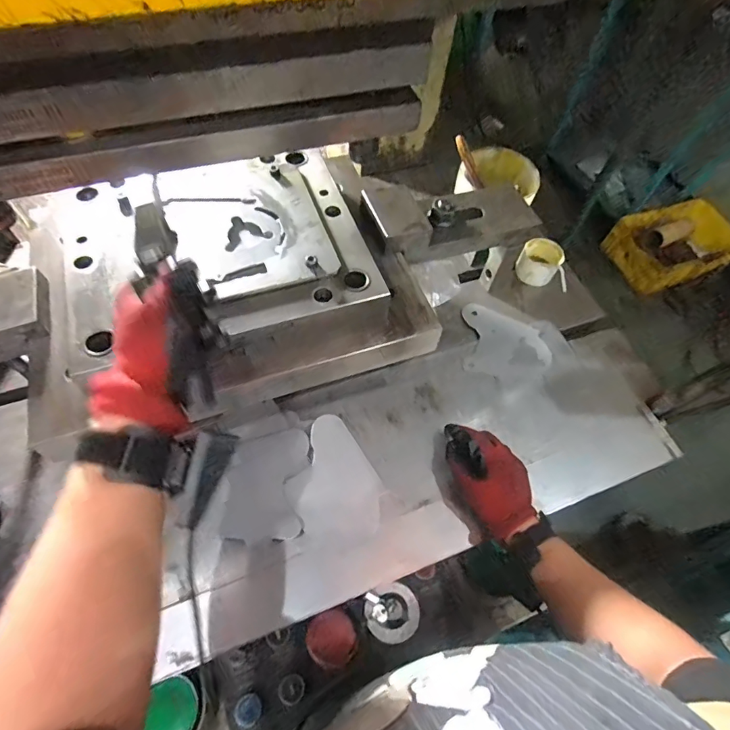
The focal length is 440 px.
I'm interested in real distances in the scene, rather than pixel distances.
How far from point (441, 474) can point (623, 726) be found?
36.9 centimetres

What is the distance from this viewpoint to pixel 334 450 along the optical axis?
1.841 feet

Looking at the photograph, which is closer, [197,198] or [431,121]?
[197,198]

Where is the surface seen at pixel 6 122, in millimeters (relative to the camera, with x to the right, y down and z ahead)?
(-187, -126, 228)

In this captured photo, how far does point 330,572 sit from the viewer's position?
20.21 inches

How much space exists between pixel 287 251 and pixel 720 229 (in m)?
2.641

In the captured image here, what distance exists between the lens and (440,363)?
2.189ft

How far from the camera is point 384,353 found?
0.530 meters

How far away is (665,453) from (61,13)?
0.752 meters

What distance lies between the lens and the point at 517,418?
0.630m

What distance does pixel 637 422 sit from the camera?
2.128 feet

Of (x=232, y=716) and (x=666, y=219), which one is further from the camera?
(x=666, y=219)

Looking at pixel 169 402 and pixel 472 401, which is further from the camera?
pixel 472 401

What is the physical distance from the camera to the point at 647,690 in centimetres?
22.2

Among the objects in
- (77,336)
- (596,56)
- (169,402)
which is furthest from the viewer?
(596,56)

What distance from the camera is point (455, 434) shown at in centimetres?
57.8

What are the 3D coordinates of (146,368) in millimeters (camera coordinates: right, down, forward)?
(-150, 3, 301)

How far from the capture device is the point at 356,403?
0.623m

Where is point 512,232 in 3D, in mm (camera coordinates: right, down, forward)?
(210, -189, 625)

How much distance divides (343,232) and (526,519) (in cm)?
39.8

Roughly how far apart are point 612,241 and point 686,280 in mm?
482

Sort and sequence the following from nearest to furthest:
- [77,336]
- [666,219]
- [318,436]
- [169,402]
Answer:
[169,402] < [77,336] < [318,436] < [666,219]

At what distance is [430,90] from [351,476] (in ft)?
2.300
